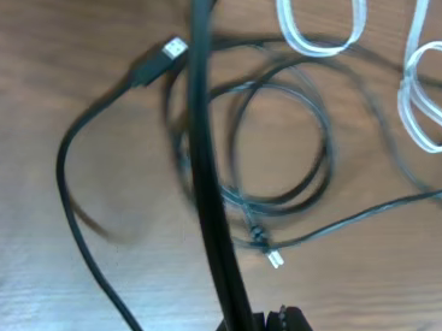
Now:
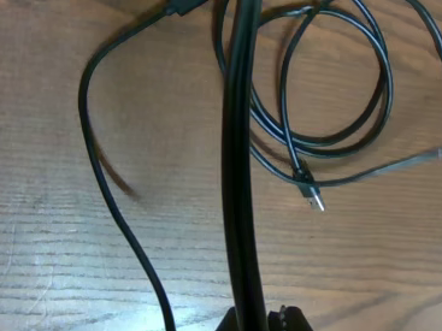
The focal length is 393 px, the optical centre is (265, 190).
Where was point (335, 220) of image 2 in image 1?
[294, 275]
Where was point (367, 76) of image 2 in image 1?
[310, 139]
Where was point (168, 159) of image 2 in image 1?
[127, 231]
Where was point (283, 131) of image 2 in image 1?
[237, 195]
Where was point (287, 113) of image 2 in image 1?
[240, 178]
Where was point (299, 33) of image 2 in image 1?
[244, 104]
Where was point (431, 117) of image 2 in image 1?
[375, 169]
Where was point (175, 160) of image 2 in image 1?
[134, 232]
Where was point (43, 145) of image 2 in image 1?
[3, 228]
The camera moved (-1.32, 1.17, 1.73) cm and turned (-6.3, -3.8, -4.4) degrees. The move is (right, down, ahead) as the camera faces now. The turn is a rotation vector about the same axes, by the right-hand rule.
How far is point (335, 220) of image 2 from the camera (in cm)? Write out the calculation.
Match in image 1: (294, 275)
Lens distortion: small
Without the rotation = (294, 275) rotated by (6.3, 3.8, 4.4) degrees = (315, 234)
Parallax in x = 315 - 335 = -20 px
Pixels from centre = 315 - 265 = 50 px
Depth = (focal length · move right - pixels from centre · move ahead) / parallax = (393 · (-1.32) - 50 · 1.73) / (-20) = (-518.76 - 86.5) / (-20) = -605.26 / (-20) = 30.3 cm
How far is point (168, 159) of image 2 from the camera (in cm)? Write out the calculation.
Match in image 1: (127, 231)
Lens distortion: small
Without the rotation = (127, 231) rotated by (6.3, 3.8, 4.4) degrees = (155, 178)
Parallax in y = 178 - 159 = 19 px
Pixels from centre = 178 - 190 = -12 px
Depth = (focal length · move down - pixels from centre · move ahead) / parallax = (393 · 1.17 - (-12) · 1.73) / 19 = (459.81 - (-20.76)) / 19 = 480.57 / 19 = 25.3 cm
